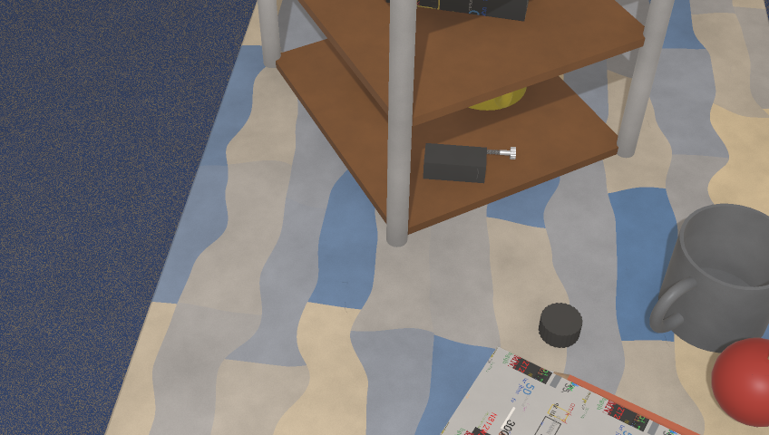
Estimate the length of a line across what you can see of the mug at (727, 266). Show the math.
True size: about 12.1 cm
Edges: (699, 348), (748, 208)
Size in pixels = sqrt((748 - 699)^2 + (348 - 208)^2) = 148 px
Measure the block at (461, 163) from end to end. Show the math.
True size: about 5.6 cm
Edges: (424, 160), (485, 165)
Size in pixels = sqrt((485 - 424)^2 + (165 - 160)^2) = 61 px
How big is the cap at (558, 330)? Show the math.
True size: about 3.7 cm
Edges: (556, 346), (564, 303)
Size in pixels = sqrt((564 - 556)^2 + (346 - 303)^2) = 44 px
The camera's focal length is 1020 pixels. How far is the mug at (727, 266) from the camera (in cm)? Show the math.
Depth = focal length * true size / size in pixels = 1020 * 12.1 / 148 = 83.4 cm
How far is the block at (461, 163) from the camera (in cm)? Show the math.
Depth = focal length * true size / size in pixels = 1020 * 5.6 / 61 = 93.6 cm
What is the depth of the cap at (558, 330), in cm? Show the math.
Depth = focal length * true size / size in pixels = 1020 * 3.7 / 44 = 85.8 cm
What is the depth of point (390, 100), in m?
0.784
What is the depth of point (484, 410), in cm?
75.3
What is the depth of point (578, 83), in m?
1.060
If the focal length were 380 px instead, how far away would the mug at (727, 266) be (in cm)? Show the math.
Depth = focal length * true size / size in pixels = 380 * 12.1 / 148 = 31.1 cm
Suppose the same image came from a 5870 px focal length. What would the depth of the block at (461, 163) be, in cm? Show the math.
Depth = focal length * true size / size in pixels = 5870 * 5.6 / 61 = 538.9 cm
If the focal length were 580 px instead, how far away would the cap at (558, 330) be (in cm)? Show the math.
Depth = focal length * true size / size in pixels = 580 * 3.7 / 44 = 48.8 cm
